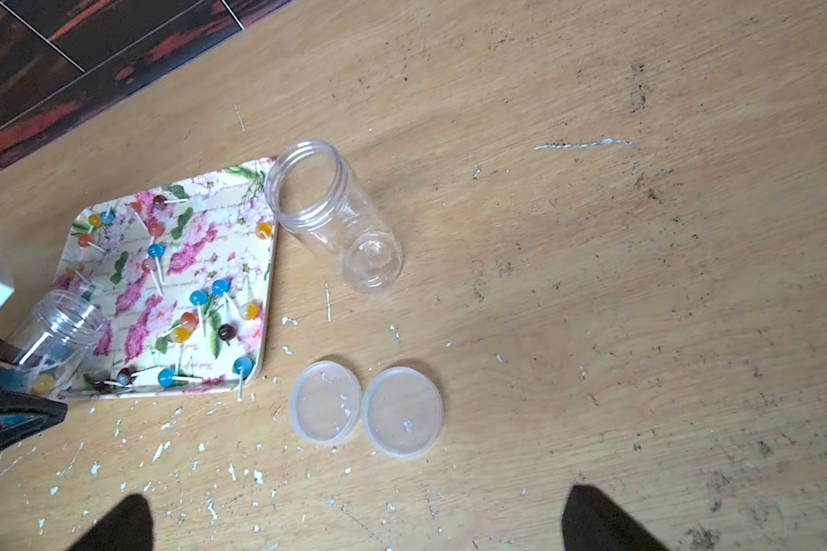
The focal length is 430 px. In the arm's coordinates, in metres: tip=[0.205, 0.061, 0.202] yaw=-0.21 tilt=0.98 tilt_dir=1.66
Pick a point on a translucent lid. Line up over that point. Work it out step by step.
Translucent lid: at (404, 412)
Where the gripper would land: (482, 505)
Gap right in the image ≈ -0.044 m
Gap up in the image ≈ 0.051 m
Image right, in the arm's axes = (cos(yaw), sin(yaw)) = (cos(-0.21), sin(-0.21)) = (0.978, -0.208)
Image up, in the arm's axes = (-sin(yaw), cos(yaw)) = (0.208, 0.978)
Move = gap right * image right + gap up * image up = -0.044 * (0.978, -0.208) + 0.051 * (0.208, 0.978) = (-0.032, 0.059) m
New position = tip + move = (0.205, 0.061) + (-0.032, 0.059) = (0.173, 0.120) m
Length of the move = sqrt((-0.032)^2 + 0.059^2) = 0.067 m
Lined up to begin with (within 0.02 m)? 0.067 >= 0.02, so no
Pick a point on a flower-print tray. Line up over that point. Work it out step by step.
Flower-print tray: at (209, 215)
Where the gripper would land: (482, 505)
Gap right in the image ≈ -0.244 m
Gap up in the image ≈ 0.244 m
Image right, in the arm's axes = (cos(yaw), sin(yaw)) = (cos(-0.21), sin(-0.21)) = (0.978, -0.208)
Image up, in the arm's axes = (-sin(yaw), cos(yaw)) = (0.208, 0.978)
Move = gap right * image right + gap up * image up = -0.244 * (0.978, -0.208) + 0.244 * (0.208, 0.978) = (-0.188, 0.289) m
New position = tip + move = (0.205, 0.061) + (-0.188, 0.289) = (0.017, 0.350) m
Length of the move = sqrt((-0.188)^2 + 0.289^2) = 0.345 m
Lined up to begin with (within 0.02 m)? 0.345 >= 0.02, so no
